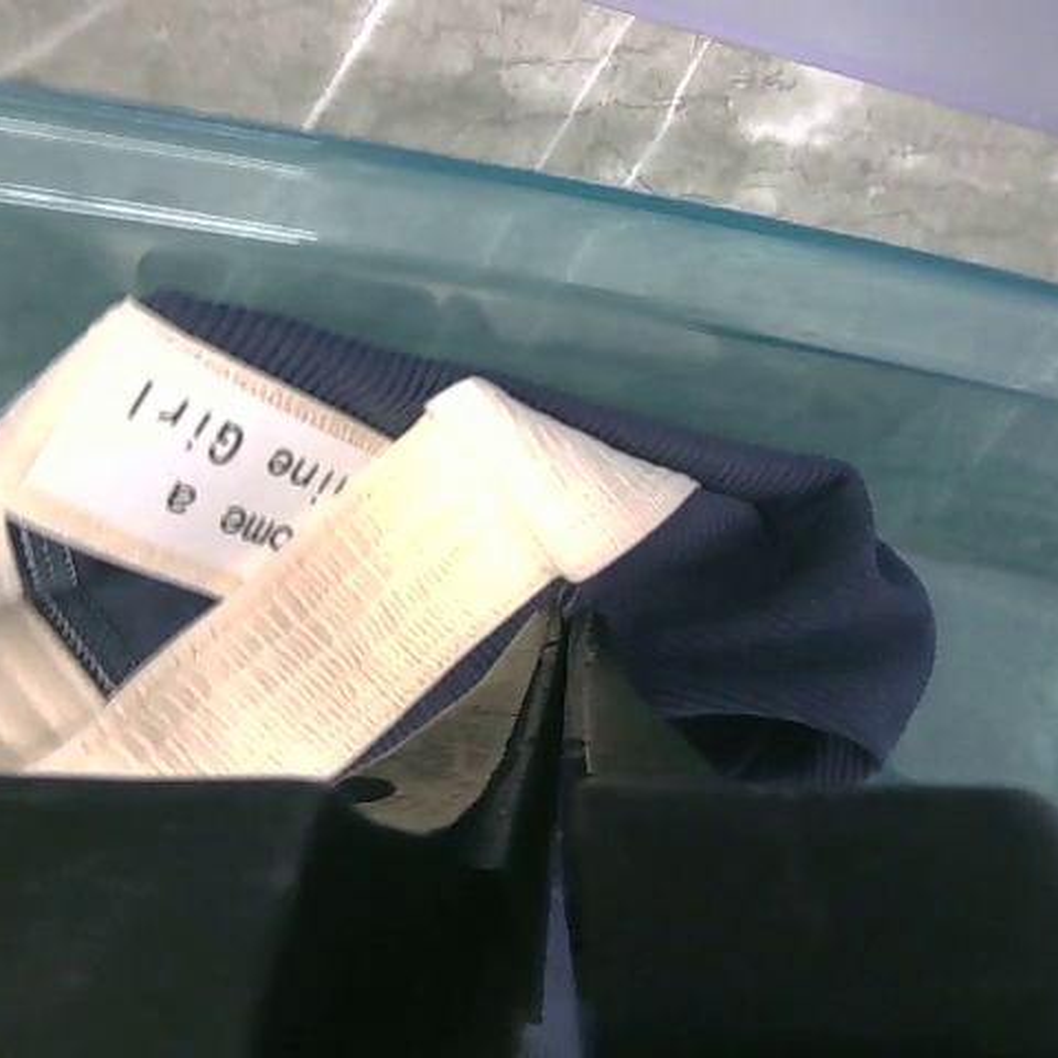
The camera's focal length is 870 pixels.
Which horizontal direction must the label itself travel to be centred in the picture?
right
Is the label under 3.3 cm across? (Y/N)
N
